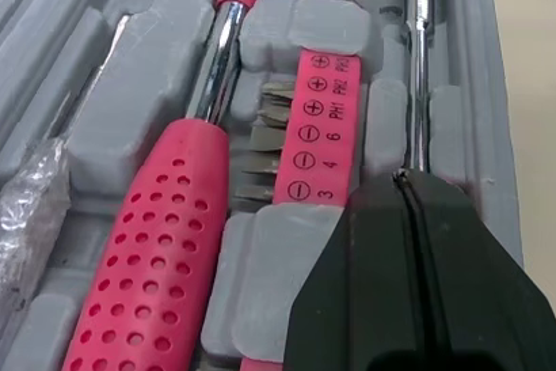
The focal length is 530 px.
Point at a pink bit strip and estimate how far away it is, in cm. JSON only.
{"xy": [312, 129], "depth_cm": 11.5}
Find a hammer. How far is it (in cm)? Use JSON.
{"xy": [183, 224], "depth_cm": 10.1}
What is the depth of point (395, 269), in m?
0.066
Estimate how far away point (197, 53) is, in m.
0.132
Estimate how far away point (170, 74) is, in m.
0.122
